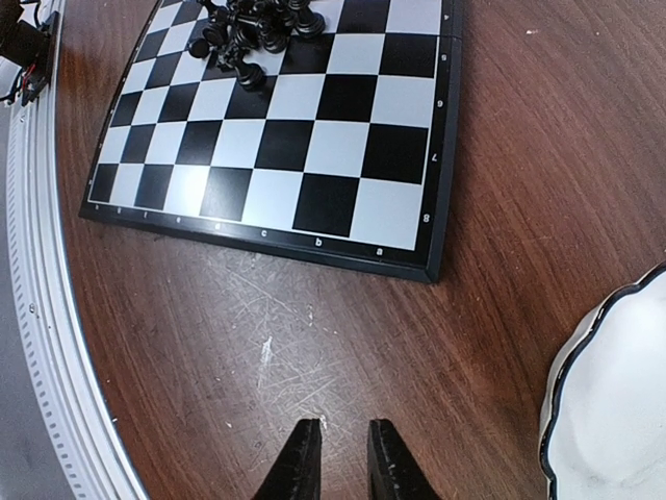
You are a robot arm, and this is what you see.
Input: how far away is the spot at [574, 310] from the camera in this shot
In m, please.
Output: 0.155
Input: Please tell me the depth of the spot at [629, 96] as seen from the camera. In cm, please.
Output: 15.6
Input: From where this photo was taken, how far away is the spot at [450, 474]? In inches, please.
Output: 6.3
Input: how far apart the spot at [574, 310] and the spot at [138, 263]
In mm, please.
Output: 283
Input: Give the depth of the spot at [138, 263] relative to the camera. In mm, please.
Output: 233
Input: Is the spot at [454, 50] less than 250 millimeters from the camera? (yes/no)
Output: yes
